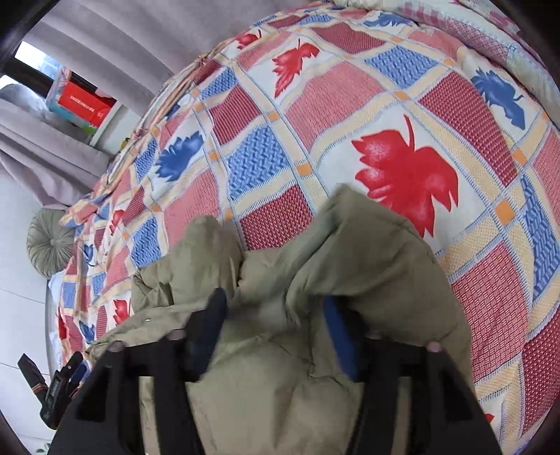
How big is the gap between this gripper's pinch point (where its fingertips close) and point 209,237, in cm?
11.9

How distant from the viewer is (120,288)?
1.340 feet

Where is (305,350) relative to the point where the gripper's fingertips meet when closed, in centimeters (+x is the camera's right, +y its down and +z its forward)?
(2.5, 5.8, 3.6)

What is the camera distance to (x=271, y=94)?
0.317m

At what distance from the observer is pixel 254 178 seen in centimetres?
28.6

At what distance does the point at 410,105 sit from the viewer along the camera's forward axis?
0.177 meters

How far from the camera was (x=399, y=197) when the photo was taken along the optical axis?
0.563 ft

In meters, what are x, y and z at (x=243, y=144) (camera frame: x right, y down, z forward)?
(-0.049, -0.149, 0.316)

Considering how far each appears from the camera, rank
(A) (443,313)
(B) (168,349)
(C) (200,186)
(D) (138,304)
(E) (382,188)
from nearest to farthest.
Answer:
(B) (168,349)
(A) (443,313)
(E) (382,188)
(D) (138,304)
(C) (200,186)

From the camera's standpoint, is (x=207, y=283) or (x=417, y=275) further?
(x=207, y=283)

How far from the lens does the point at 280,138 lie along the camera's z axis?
0.931 feet

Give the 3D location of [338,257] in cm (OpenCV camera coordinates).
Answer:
(3.4, 1.0, 11.0)

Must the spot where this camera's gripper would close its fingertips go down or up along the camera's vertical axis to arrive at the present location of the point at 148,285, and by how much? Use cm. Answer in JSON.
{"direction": "down", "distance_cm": 3.6}

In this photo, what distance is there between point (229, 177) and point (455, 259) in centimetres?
30.6

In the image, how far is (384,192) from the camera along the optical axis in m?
0.182

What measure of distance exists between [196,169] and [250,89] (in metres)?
0.189

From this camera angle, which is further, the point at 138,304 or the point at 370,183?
the point at 138,304

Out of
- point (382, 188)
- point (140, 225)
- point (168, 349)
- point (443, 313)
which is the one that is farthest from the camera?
point (140, 225)

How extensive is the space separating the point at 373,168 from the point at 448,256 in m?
0.111

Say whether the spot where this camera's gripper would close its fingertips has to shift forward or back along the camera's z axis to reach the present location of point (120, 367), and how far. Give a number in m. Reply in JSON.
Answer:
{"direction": "back", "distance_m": 0.075}

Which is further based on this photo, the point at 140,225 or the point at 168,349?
the point at 140,225

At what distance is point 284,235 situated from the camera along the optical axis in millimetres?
246

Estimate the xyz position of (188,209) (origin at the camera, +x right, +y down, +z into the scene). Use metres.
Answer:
(-0.148, -0.052, 0.350)

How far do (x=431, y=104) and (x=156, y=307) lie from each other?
43.3cm

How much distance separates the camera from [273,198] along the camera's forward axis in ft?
0.871

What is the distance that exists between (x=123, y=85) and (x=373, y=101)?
2.726 ft

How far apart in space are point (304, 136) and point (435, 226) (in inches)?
7.57
